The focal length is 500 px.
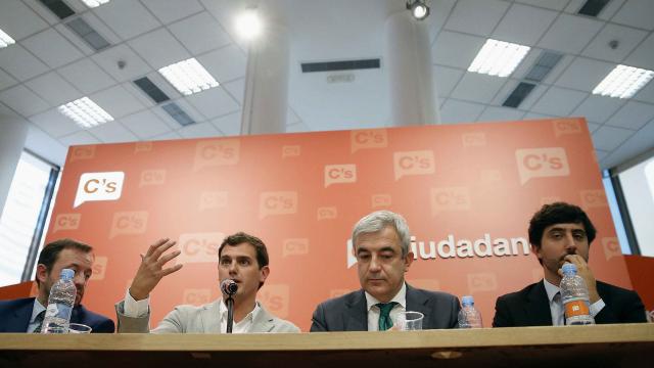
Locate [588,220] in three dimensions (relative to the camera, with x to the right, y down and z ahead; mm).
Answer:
(1167, 162, 2215)

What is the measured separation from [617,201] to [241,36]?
637 centimetres

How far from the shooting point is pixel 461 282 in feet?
10.8

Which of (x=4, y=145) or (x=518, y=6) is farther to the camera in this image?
(x=4, y=145)

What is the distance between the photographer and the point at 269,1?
523cm

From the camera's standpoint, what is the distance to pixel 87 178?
12.9 feet

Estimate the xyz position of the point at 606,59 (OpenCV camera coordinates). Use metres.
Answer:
(3.17, -1.41, 5.62)

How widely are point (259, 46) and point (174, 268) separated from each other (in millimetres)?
3972

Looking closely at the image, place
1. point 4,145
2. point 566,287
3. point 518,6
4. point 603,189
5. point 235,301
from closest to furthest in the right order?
point 566,287 → point 235,301 → point 603,189 → point 518,6 → point 4,145

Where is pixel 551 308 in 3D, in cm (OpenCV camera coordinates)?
(94, 52, 207)

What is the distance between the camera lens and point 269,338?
911 mm

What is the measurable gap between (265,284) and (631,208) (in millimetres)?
6680

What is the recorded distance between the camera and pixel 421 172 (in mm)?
3662

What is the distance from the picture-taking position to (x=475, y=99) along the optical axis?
6289mm

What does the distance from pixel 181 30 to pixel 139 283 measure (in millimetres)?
4508

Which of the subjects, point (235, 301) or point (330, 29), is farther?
point (330, 29)

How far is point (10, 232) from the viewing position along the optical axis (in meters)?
6.95

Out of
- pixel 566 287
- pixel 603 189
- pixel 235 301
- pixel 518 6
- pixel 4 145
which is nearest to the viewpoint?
pixel 566 287

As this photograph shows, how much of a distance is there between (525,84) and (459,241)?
3395 millimetres

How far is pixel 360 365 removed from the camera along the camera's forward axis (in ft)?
3.24

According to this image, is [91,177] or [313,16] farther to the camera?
[313,16]

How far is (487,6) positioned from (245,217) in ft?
11.1

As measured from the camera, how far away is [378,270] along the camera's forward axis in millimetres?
1860
